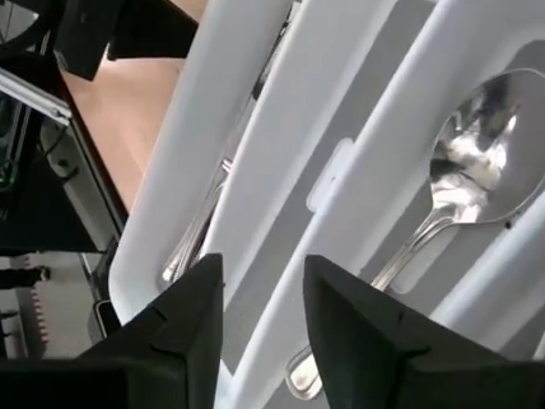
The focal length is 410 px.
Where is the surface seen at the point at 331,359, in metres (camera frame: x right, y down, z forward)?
(0.012, 0.034, 0.091)

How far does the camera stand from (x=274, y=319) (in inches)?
8.53

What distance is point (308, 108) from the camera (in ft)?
0.70

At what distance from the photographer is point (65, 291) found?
2688mm

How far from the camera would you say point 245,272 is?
10.30 inches

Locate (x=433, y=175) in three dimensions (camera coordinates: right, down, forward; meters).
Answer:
(0.061, -0.011, 0.167)

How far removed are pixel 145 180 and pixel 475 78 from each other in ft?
0.63

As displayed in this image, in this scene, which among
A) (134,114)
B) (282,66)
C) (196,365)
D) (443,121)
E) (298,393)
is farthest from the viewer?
(134,114)

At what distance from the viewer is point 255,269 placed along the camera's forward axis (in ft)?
0.84

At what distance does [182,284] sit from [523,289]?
110 mm

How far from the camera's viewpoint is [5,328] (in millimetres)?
3452

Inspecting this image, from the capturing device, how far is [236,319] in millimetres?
267

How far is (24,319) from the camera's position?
10.597ft

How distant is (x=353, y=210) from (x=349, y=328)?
10.4 cm

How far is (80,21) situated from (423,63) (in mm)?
161

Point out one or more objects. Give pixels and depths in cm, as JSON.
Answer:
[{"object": "spoon", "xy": [479, 150], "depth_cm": 15.0}]

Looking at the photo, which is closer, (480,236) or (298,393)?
(480,236)
